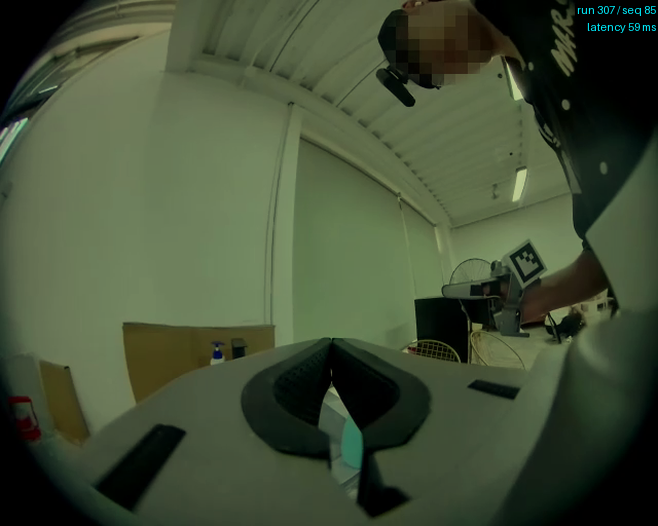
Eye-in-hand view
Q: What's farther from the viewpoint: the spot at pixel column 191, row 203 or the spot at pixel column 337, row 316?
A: spot at pixel column 337, row 316
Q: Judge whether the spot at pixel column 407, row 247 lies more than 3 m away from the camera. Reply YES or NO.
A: NO
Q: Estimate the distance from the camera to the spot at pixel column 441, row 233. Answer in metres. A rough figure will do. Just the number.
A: 3.2
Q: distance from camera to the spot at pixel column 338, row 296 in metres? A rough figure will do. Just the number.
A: 1.1
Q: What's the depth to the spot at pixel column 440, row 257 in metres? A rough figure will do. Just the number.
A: 3.1
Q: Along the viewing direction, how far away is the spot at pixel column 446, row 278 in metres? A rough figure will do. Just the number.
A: 3.0
